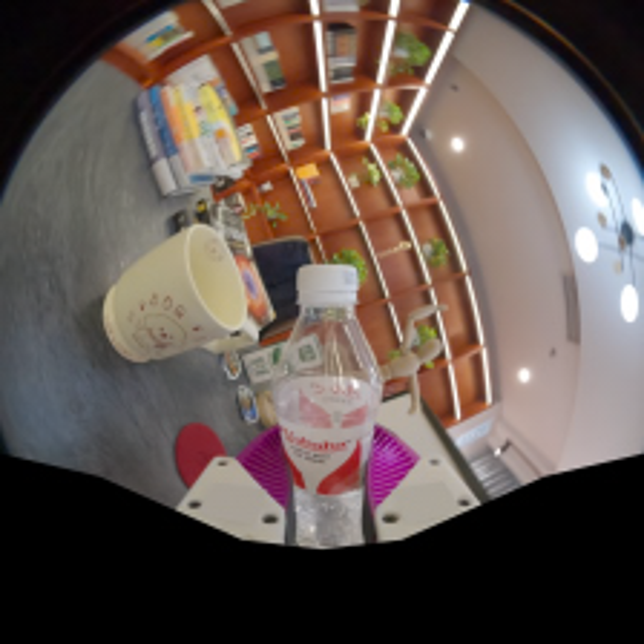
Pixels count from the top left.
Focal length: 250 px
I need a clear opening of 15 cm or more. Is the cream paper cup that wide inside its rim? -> No
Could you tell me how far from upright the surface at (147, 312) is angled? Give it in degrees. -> 2°
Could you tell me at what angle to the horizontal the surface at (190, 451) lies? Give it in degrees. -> 1°
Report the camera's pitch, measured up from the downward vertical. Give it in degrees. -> 84°
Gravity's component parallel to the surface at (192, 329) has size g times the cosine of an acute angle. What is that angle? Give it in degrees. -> 2°
